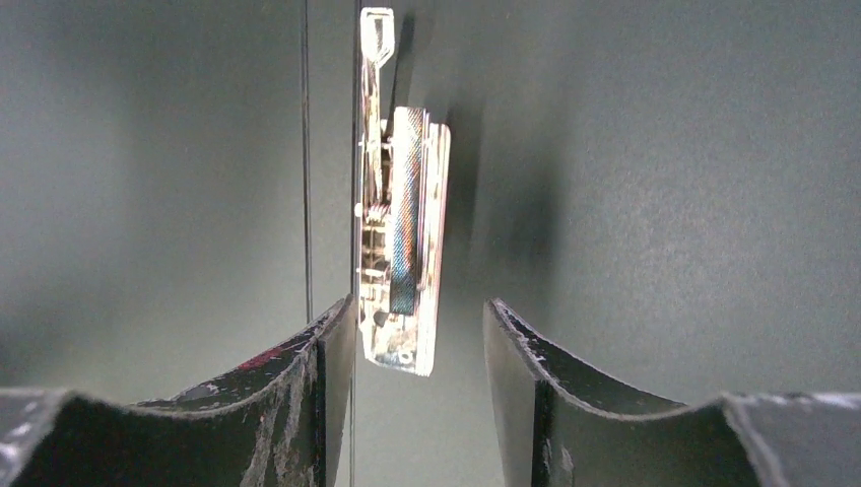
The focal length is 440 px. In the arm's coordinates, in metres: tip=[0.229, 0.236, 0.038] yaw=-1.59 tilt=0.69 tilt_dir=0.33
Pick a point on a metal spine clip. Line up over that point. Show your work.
Metal spine clip: at (401, 233)
Going straight down, the gripper lands at: (431, 292)
Offset right in the picture ~ -0.009 m
Offset up in the picture ~ 0.023 m
Picture right, in the arm's axes = (cos(yaw), sin(yaw)) = (cos(-1.59), sin(-1.59)) = (-0.019, -1.000)
Picture up, in the arm's axes = (-sin(yaw), cos(yaw)) = (1.000, -0.019)
Move = offset right * picture right + offset up * picture up = -0.009 * (-0.019, -1.000) + 0.023 * (1.000, -0.019) = (0.023, 0.009) m
Goal = tip + move = (0.229, 0.236) + (0.023, 0.009) = (0.252, 0.245) m
Length of the move = sqrt(0.023**2 + 0.009**2) = 0.025 m
Lined up already (within 0.02 m)? 0.025 >= 0.02, so no
